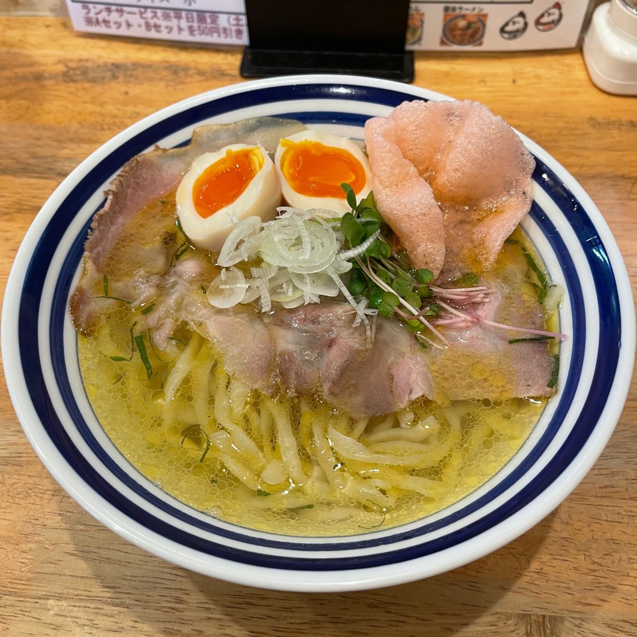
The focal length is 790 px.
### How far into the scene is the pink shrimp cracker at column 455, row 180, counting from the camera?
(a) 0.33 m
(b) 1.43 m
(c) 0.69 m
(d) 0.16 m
a

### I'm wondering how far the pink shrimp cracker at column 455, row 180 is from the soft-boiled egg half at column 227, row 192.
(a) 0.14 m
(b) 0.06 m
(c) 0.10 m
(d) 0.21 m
c

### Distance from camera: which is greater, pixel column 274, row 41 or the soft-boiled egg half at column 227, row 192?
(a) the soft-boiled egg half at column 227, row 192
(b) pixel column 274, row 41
b

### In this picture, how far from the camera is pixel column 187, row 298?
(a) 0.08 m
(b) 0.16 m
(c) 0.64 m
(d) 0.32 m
d

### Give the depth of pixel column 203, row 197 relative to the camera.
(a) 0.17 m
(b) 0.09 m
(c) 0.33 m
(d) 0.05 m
c

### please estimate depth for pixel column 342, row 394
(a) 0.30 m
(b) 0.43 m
a

